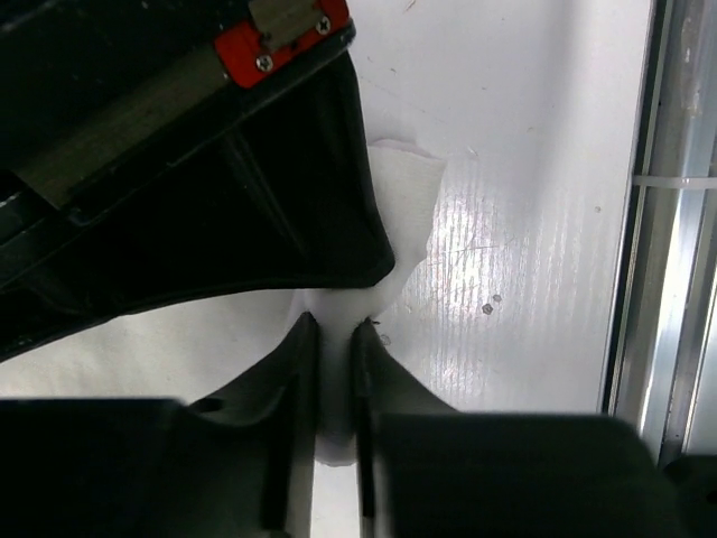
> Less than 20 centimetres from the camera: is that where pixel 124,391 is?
Yes.
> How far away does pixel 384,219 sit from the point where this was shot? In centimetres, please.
14.3 centimetres.
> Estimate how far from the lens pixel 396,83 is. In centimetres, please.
14.3 centimetres.
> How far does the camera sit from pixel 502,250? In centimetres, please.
15.4 centimetres.
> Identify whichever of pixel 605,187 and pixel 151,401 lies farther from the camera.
Pixel 605,187.
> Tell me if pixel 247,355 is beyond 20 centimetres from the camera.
No.
